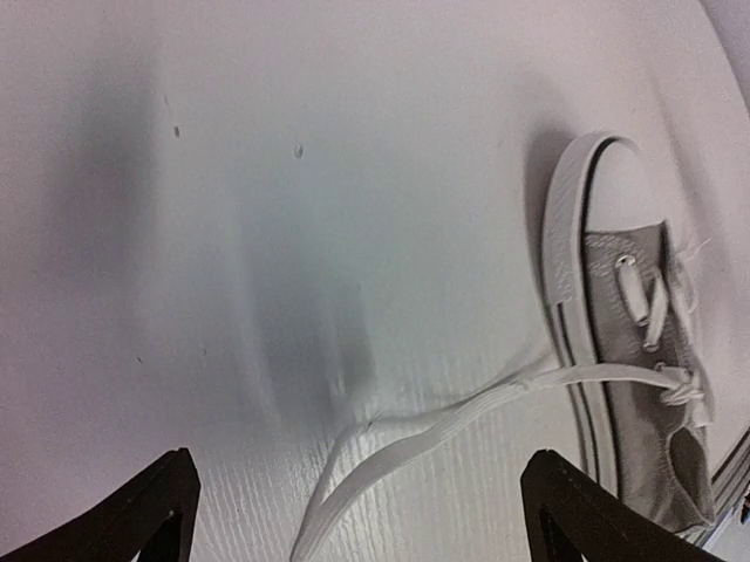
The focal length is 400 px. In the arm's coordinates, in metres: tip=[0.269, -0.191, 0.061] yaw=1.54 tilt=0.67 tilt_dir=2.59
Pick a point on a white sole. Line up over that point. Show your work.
White sole: at (566, 198)
Going straight down, the gripper lands at: (308, 421)
Gap right in the picture ≈ 0.122 m
Gap up in the picture ≈ 0.100 m
Picture right, in the arm's axes = (cos(yaw), sin(yaw)) = (cos(1.54), sin(1.54)) = (0.031, 1.000)
Picture up, in the arm's axes = (-sin(yaw), cos(yaw)) = (-1.000, 0.031)
Move = gap right * picture right + gap up * picture up = 0.122 * (0.031, 1.000) + 0.100 * (-1.000, 0.031) = (-0.096, 0.125) m
Target = tip + move = (0.269, -0.191) + (-0.096, 0.125) = (0.173, -0.066) m
Length of the move = sqrt((-0.096)^2 + 0.125^2) = 0.158 m
Already lined up (within 0.02 m)? 0.158 >= 0.02, so no
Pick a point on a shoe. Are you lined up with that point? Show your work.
Shoe: at (600, 280)
Going straight down, the gripper lands at: (308, 421)
Gap right in the picture ≈ 0.131 m
Gap up in the picture ≈ 0.058 m
Picture right, in the arm's axes = (cos(yaw), sin(yaw)) = (cos(1.54), sin(1.54)) = (0.031, 1.000)
Picture up, in the arm's axes = (-sin(yaw), cos(yaw)) = (-1.000, 0.031)
Move = gap right * picture right + gap up * picture up = 0.131 * (0.031, 1.000) + 0.058 * (-1.000, 0.031) = (-0.054, 0.133) m
Target = tip + move = (0.269, -0.191) + (-0.054, 0.133) = (0.215, -0.058) m
Length of the move = sqrt((-0.054)^2 + 0.133^2) = 0.144 m
Lined up (within 0.02 m)? 0.144 >= 0.02, so no
